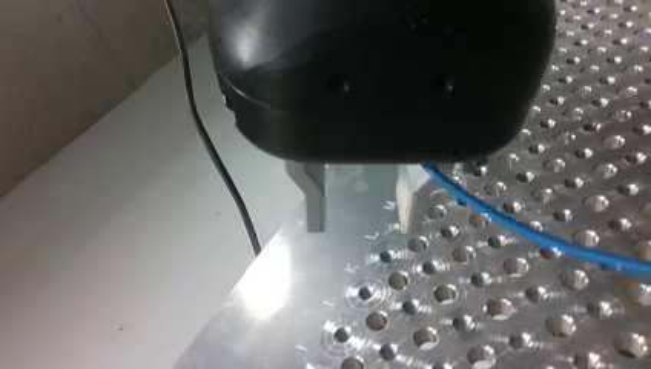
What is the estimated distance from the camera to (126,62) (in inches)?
91.74

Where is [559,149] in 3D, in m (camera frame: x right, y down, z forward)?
(0.106, -0.023, 0.217)

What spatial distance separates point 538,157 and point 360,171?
0.09 metres

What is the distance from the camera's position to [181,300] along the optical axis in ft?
3.94

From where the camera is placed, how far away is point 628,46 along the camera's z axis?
0.26 m

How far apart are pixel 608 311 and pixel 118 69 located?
252.0 cm

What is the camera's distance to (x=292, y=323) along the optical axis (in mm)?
191

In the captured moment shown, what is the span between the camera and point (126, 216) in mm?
1579

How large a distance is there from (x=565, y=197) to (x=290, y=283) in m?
0.12

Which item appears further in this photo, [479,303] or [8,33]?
[8,33]

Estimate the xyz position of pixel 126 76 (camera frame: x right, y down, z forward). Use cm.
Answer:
(-102.3, -61.6, 234.8)

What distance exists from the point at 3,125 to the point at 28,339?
1.10 meters

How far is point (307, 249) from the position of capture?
0.22 meters

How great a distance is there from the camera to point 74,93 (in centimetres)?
215.7

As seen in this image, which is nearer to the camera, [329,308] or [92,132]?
[329,308]

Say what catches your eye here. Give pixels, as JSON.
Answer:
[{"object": "blue cable", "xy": [530, 231]}]

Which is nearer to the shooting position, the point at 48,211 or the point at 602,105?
the point at 602,105

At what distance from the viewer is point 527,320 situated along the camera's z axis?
0.16 m
